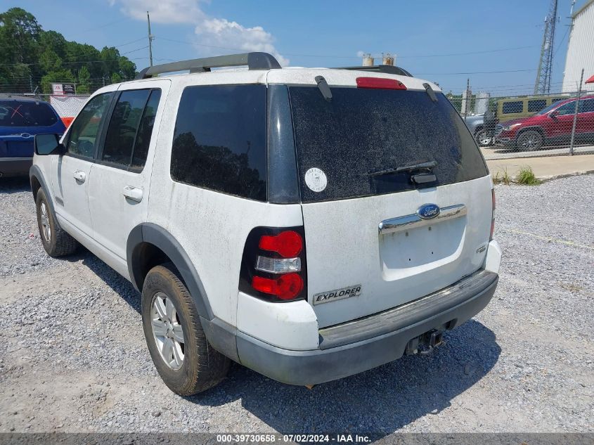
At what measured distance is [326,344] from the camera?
2.20m

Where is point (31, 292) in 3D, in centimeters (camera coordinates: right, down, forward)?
(-260, 68, 445)

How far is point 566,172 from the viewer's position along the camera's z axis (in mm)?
10781

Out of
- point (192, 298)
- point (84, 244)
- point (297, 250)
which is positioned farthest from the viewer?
point (84, 244)

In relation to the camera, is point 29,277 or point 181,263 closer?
point 181,263

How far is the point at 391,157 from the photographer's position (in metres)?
2.54

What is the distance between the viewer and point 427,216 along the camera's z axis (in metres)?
2.59

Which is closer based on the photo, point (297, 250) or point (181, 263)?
point (297, 250)

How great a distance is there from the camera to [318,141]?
7.54 feet

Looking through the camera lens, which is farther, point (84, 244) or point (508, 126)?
point (508, 126)

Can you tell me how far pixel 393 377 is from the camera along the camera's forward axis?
3230mm

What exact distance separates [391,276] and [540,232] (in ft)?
16.5

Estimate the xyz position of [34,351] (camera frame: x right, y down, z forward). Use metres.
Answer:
(-2.01, 0.99, 3.47)

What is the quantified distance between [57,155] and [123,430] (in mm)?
3024

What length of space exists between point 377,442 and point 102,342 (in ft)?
7.42

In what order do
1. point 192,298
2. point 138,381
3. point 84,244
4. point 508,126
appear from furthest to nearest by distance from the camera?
point 508,126 → point 84,244 → point 138,381 → point 192,298

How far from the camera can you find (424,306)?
263 cm

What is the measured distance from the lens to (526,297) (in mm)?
4445

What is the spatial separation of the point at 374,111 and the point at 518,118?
53.6 feet

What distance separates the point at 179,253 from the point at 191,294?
0.24 metres

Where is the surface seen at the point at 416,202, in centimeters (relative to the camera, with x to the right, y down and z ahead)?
(67, -11, 256)

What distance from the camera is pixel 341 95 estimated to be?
8.14 ft

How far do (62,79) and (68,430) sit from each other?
7957 cm
